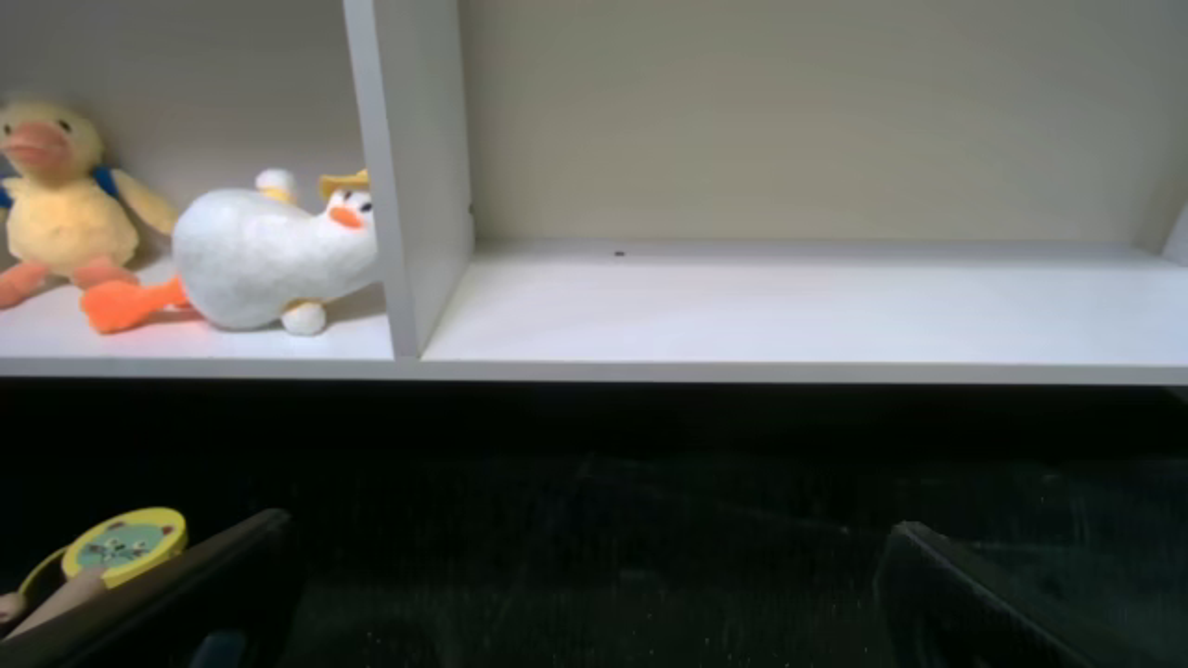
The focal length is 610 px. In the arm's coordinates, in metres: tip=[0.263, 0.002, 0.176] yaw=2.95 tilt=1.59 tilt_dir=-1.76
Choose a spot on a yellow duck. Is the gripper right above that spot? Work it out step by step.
Yellow duck: at (56, 203)
Going straight down, the gripper lands: below the image
Gap right in the image ≈ -0.336 m
Gap up in the image ≈ 0.287 m
Image right, in the arm's axes = (cos(yaw), sin(yaw)) = (cos(2.95), sin(2.95)) = (-0.982, 0.190)
Image up, in the arm's axes = (-sin(yaw), cos(yaw)) = (-0.190, -0.982)
Move = gap right × image right + gap up × image up = -0.336 × (-0.982, 0.190) + 0.287 × (-0.190, -0.982) = (0.275, -0.346) m
Goal = tip + move = (0.263, 0.002) + (0.275, -0.346) = (0.538, -0.344) m
Length of the move = √(0.275² + (-0.346)²) = 0.442 m
Lined up (within 0.02 m)? 0.442 ≥ 0.02, so no
